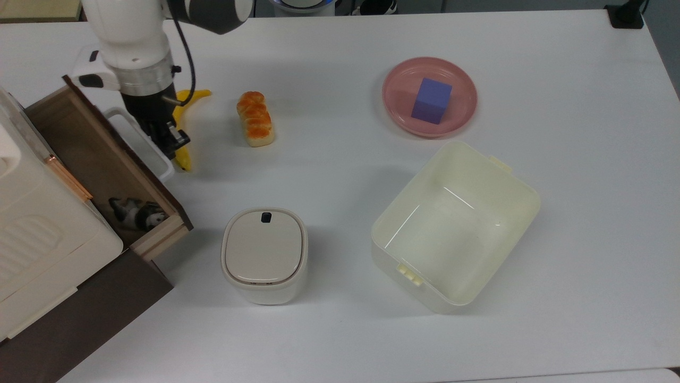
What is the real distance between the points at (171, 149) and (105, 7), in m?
0.26
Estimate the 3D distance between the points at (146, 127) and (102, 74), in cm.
14.2
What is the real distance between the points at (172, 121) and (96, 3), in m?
0.21
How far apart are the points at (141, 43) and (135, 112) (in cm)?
13.0
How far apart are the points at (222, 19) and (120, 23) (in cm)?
12.2
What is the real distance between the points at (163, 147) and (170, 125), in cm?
6.7
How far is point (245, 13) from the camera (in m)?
0.63
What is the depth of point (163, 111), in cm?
68.9
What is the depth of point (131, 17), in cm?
54.6
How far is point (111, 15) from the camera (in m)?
0.54
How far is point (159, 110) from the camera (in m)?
0.68
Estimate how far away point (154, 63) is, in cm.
61.6
